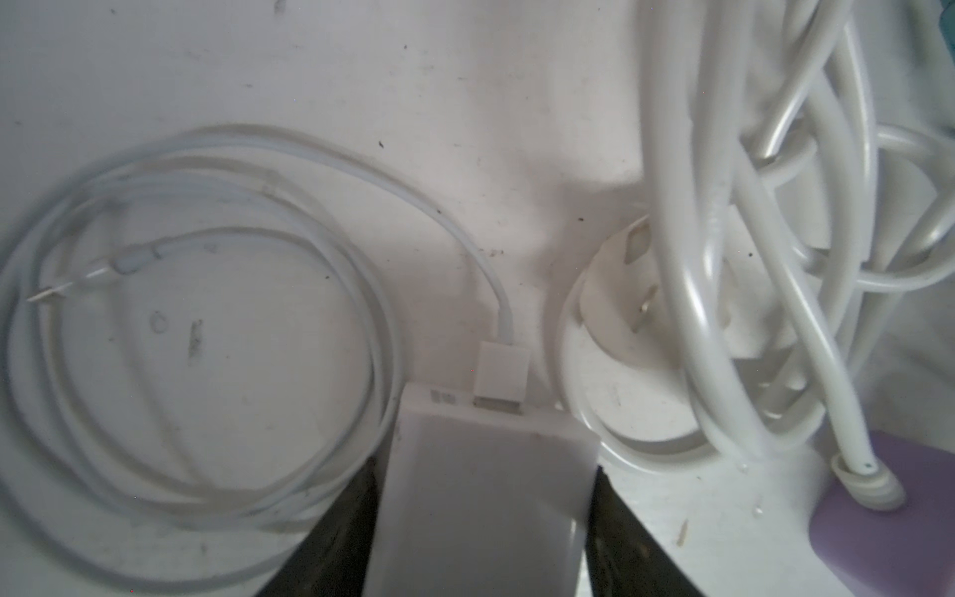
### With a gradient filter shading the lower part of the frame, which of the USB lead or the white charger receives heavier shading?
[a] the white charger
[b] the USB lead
a

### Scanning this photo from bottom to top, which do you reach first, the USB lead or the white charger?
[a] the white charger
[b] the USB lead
a

